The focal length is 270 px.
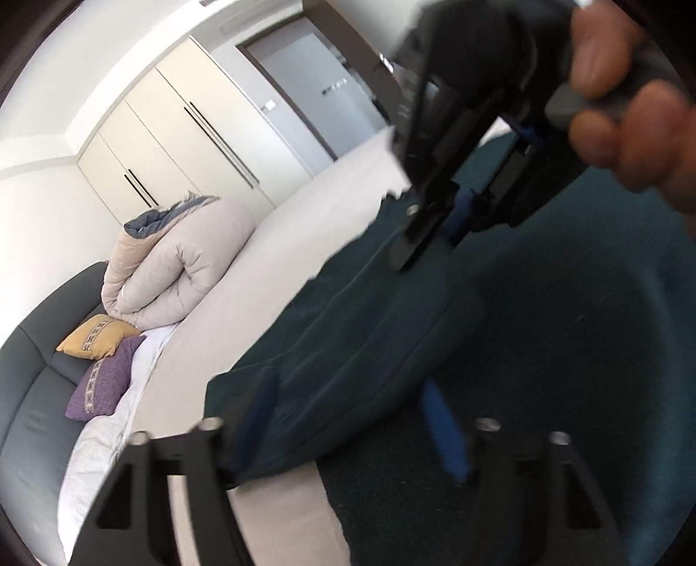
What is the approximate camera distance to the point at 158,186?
1.803 m

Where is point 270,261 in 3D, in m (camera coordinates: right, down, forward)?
(-0.181, -0.093, 0.613)

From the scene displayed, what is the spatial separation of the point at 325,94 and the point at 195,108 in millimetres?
1732

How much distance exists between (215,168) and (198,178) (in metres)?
0.176

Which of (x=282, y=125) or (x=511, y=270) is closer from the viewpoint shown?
(x=511, y=270)

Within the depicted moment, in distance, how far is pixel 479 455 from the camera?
0.067m

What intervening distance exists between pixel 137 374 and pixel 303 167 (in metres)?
2.073

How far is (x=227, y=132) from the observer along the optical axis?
1.794 meters

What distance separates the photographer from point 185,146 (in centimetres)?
172.9

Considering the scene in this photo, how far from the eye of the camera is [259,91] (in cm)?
205.5

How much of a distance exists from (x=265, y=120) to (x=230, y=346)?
221.6 centimetres

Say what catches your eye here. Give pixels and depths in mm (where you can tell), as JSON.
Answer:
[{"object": "rolled beige duvet", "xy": [174, 265], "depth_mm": 822}, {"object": "purple cushion", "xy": [102, 383]}, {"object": "yellow cushion", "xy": [98, 336]}, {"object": "dark headboard", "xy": [26, 413]}, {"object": "garment", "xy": [543, 348], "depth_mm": 108}]

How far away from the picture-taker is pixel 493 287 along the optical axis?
0.513 ft

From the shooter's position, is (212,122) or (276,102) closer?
(212,122)

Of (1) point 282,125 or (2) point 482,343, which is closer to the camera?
(2) point 482,343

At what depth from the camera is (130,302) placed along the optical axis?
878 mm

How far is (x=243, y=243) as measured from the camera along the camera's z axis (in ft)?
3.608

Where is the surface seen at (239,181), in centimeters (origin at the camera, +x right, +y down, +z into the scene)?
(-94.0, -103.7, 202.3)
